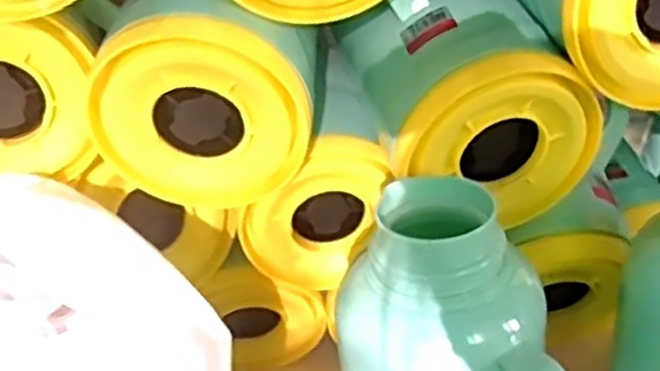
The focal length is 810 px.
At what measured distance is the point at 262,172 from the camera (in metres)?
0.526

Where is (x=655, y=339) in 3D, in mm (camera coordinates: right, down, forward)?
(203, 96, 487)

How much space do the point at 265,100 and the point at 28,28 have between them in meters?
0.157

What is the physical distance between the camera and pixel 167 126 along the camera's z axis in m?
0.512

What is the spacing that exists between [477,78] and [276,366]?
36.0 centimetres

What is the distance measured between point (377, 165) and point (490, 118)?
0.107 metres

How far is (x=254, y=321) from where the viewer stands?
0.697 metres

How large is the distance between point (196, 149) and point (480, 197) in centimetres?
18.1

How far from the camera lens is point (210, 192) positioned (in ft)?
1.774

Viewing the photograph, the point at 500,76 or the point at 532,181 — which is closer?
the point at 500,76

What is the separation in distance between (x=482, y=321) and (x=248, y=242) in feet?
0.692

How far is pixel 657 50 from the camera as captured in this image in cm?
48.1

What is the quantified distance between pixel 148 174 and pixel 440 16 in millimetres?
210

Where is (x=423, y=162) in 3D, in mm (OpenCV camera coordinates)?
(58, -14, 500)

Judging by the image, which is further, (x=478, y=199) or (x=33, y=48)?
(x=33, y=48)

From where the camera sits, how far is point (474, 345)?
0.464 meters

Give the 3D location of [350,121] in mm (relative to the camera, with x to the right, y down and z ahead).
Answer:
(16, -47, 611)

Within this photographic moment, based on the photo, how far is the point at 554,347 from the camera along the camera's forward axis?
61.8cm

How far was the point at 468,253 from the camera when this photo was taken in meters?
0.447

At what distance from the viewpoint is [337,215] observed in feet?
2.000
